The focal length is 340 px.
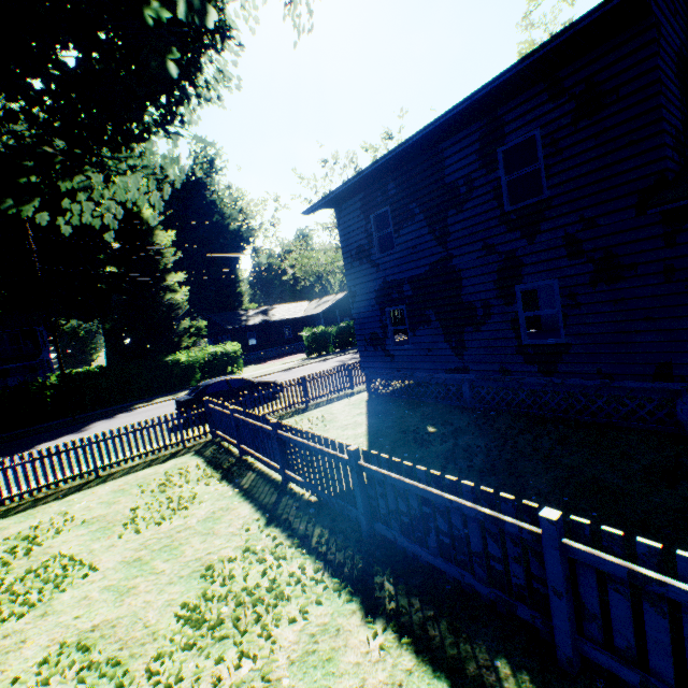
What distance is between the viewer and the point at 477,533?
150 inches

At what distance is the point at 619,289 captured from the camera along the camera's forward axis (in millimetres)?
7367

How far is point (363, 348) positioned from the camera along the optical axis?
1462 cm

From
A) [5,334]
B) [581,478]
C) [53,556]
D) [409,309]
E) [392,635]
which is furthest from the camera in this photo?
[5,334]

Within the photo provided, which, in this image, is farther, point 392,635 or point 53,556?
point 53,556

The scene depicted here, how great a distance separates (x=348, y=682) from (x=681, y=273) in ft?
28.0

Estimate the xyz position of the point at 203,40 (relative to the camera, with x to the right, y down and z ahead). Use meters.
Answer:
(-3.79, -8.19, 9.28)

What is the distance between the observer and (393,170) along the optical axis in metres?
11.4

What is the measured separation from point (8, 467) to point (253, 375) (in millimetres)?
18168

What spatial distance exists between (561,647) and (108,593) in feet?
19.9

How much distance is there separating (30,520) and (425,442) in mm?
9780

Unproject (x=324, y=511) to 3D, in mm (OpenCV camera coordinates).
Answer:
(-375, 3151, 6484)

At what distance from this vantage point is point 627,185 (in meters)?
6.96

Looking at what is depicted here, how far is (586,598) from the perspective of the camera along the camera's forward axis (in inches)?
118

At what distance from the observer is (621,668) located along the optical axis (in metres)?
2.83

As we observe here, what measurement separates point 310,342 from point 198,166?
3983cm

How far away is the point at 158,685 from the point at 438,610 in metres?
3.15

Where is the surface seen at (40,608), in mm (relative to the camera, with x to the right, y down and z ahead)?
(-4566, 3984, 5172)

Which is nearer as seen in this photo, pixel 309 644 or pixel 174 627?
pixel 309 644

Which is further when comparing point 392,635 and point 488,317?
point 488,317

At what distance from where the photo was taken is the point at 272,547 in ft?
18.4

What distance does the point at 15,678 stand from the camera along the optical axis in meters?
4.01

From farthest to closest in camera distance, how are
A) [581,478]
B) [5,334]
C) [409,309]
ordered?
[5,334], [409,309], [581,478]
